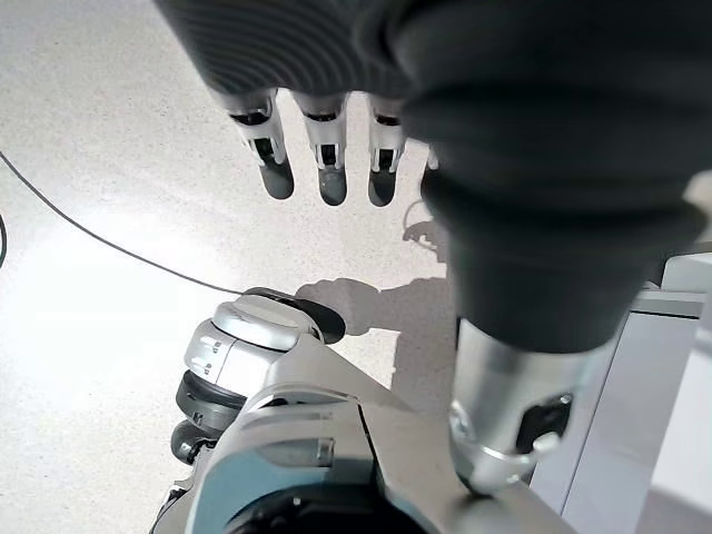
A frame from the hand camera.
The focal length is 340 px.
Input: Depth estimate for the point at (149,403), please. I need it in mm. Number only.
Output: 608
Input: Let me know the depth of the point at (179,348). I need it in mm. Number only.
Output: 622
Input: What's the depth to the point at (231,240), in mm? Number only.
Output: 649
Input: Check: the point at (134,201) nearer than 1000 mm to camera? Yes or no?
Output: Yes.
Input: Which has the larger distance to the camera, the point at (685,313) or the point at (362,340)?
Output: point at (362,340)
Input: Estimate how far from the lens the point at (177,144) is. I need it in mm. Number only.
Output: 627
